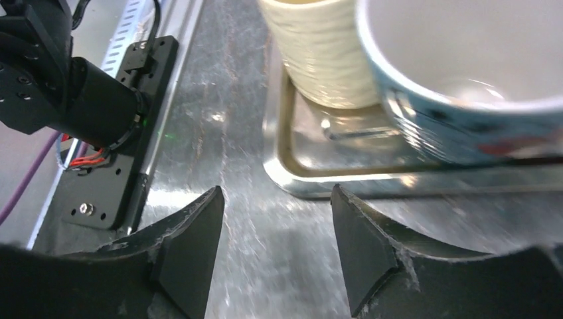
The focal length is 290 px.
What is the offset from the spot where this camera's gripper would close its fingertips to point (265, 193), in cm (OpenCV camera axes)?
(-0.8, 0.6, 5.3)

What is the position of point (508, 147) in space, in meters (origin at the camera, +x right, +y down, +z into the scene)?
(0.078, -0.004, 0.097)

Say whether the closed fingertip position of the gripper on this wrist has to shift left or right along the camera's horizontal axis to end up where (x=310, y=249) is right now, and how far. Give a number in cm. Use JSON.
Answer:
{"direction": "right", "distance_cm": 2.0}

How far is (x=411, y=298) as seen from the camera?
0.206 ft

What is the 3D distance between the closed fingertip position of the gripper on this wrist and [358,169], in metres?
0.061

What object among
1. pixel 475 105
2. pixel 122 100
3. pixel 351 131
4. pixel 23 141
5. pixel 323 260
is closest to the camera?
pixel 475 105

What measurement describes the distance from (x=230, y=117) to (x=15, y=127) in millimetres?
150

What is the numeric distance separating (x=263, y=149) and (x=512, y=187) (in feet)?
0.495

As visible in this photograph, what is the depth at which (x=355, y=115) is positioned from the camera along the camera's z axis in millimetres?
196

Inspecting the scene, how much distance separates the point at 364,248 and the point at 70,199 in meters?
0.280

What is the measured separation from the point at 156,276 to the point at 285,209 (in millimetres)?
129

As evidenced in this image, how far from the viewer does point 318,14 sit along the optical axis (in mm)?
134

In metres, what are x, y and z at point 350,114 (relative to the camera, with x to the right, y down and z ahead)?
(0.049, -0.032, 0.197)

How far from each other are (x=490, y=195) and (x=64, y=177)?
356mm

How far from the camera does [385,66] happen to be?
0.086 meters

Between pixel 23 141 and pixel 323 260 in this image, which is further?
pixel 23 141

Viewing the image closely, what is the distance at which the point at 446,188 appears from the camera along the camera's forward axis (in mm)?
158

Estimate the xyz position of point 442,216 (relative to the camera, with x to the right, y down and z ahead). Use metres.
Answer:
(0.089, 0.031, 0.157)

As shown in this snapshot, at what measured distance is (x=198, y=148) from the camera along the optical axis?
9.49 inches

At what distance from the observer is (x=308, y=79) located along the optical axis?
18.3 cm

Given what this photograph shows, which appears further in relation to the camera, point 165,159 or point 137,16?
point 137,16

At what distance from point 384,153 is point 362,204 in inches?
2.97

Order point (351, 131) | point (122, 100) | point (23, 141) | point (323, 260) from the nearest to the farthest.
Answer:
1. point (323, 260)
2. point (351, 131)
3. point (122, 100)
4. point (23, 141)

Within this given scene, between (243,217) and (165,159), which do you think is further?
(165,159)

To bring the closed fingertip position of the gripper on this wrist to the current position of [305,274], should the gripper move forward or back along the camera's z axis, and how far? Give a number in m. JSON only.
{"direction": "forward", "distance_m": 0.024}

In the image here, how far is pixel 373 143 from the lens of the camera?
0.185m

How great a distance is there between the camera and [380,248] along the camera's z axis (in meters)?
0.080
